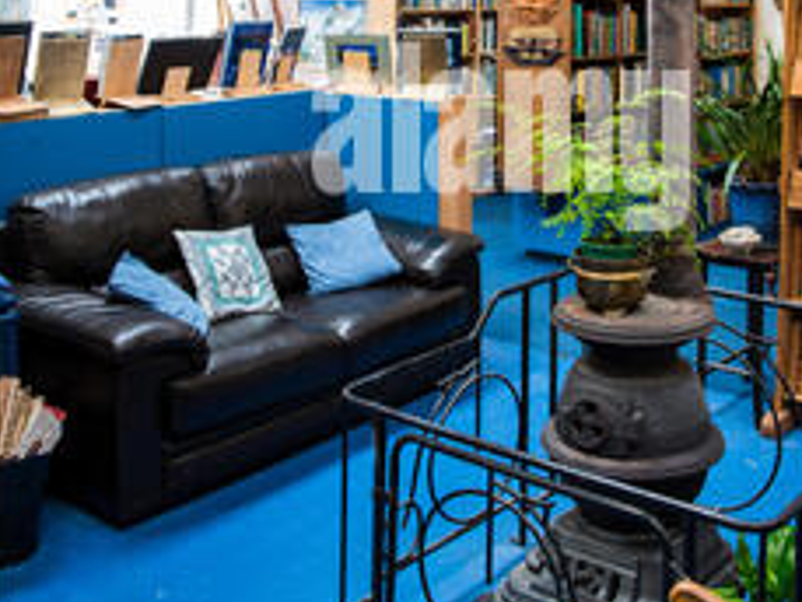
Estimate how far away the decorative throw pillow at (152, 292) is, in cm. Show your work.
Opposite edges: (112, 268), (210, 325)
Physical size ~ 39.2 cm
Size in pixels = sqrt((210 - 112)**2 + (325 - 268)**2) = 113 px
Focal length ~ 1180 px
Depth = focal length * physical size / size in pixels = 1180 * 39.2 / 113 = 409.3 cm
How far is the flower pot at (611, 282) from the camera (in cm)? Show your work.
Opposite edges: (571, 269), (652, 269)
Physical size ~ 20.4 cm
Size in pixels = 652 - 571 = 81 px
Depth = focal length * physical size / size in pixels = 1180 * 20.4 / 81 = 297.2 cm
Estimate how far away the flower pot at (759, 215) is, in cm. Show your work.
Opposite edges: (763, 182), (763, 242)
Physical size ~ 26.5 cm
Size in pixels = 242 - 182 = 60 px
Depth = focal length * physical size / size in pixels = 1180 * 26.5 / 60 = 521.2 cm
